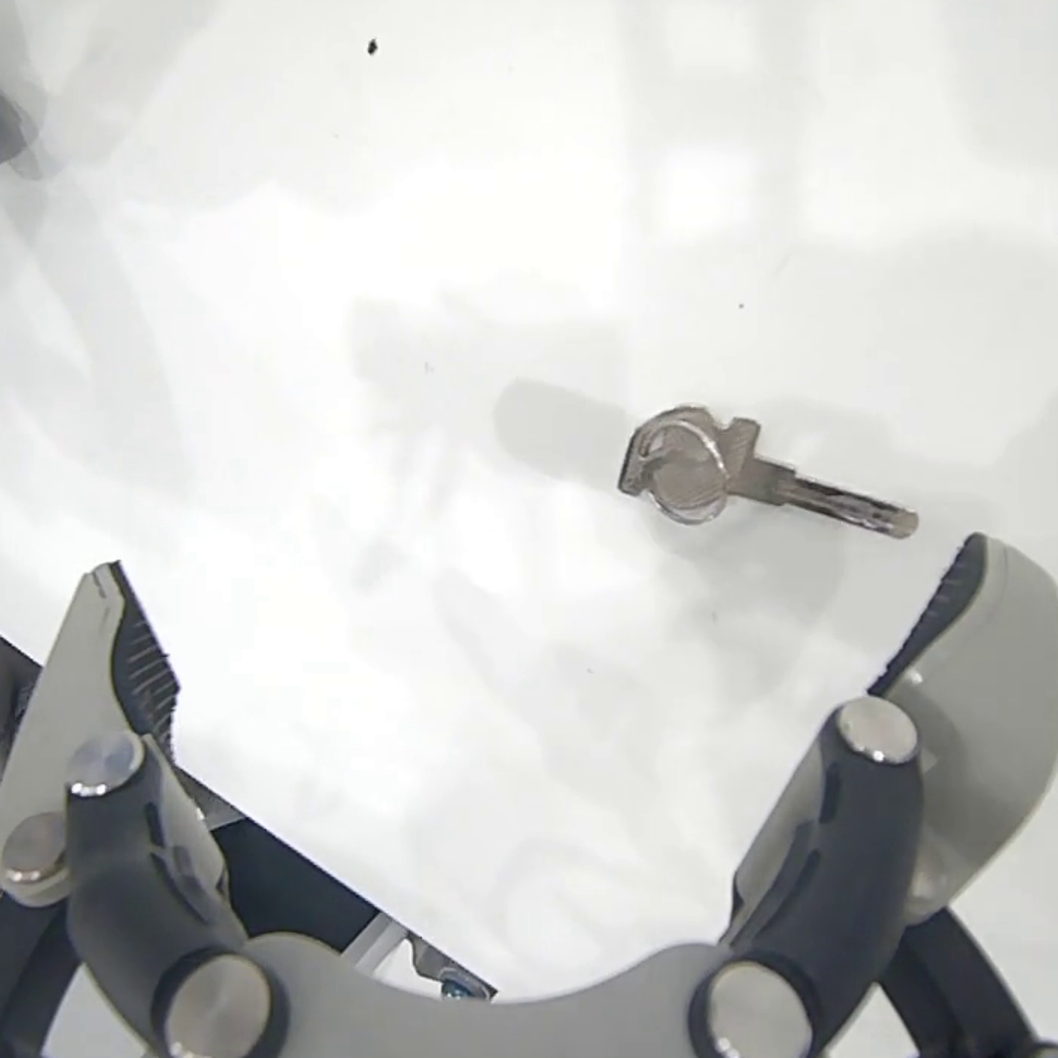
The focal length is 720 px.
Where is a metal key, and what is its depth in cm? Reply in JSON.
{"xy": [692, 463], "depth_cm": 16.3}
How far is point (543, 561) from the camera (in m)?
0.197
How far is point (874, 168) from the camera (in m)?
0.126
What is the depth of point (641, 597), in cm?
18.8
